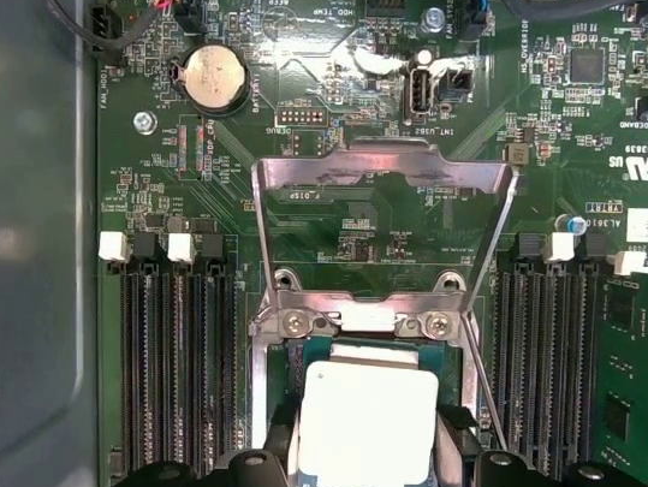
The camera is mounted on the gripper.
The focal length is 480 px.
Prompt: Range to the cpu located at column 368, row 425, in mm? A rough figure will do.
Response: Its depth is about 150mm.

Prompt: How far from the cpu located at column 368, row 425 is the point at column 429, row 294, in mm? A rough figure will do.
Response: Just about 46mm.

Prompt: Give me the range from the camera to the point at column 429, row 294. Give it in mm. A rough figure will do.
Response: I'd say 158mm.

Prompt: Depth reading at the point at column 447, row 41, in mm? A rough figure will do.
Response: The depth is 158mm.

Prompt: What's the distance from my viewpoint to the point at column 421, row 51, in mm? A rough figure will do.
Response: Looks like 146mm.

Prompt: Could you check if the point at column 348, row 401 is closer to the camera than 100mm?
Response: nope

